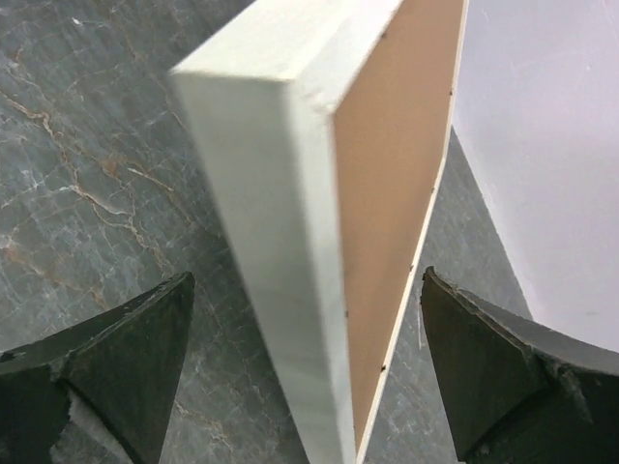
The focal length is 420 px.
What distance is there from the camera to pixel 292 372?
0.17m

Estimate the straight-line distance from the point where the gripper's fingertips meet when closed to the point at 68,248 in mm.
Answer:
172

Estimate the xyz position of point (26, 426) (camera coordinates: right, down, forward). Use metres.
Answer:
(-0.042, 0.029, 0.062)

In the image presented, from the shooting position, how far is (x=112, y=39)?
30.3 centimetres

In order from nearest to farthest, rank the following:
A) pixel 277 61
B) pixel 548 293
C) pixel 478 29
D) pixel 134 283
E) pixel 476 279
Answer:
pixel 277 61, pixel 134 283, pixel 476 279, pixel 478 29, pixel 548 293

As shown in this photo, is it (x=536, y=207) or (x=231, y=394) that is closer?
(x=231, y=394)

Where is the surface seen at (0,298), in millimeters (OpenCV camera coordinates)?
(-162, 35, 218)

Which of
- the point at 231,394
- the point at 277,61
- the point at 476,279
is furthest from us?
the point at 476,279

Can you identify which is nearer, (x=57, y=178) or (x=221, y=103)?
(x=221, y=103)

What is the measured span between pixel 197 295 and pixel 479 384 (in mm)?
231

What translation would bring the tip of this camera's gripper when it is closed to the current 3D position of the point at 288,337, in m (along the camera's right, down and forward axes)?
(-0.007, 0.021, 0.003)

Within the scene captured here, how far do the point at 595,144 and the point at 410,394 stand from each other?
46.7 centimetres

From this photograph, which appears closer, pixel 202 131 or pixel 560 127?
pixel 202 131

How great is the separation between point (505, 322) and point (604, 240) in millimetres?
680

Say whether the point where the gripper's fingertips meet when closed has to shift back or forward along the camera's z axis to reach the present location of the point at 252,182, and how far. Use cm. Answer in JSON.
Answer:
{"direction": "back", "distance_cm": 5.4}

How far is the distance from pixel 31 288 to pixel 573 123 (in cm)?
69.4

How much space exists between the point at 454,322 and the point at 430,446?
0.38 m

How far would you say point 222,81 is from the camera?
7.8cm

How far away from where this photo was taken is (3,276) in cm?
22.2

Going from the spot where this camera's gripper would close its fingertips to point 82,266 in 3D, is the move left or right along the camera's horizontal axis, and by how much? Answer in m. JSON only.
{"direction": "left", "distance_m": 0.135}

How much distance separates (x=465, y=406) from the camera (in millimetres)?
107

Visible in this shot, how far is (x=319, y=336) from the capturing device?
143mm

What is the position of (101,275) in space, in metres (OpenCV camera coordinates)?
(-0.127, 0.027, 0.255)

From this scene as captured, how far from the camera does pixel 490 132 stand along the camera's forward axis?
68.7 cm

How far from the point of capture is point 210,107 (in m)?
0.08

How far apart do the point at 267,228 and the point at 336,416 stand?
0.415 feet

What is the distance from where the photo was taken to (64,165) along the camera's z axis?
258 mm
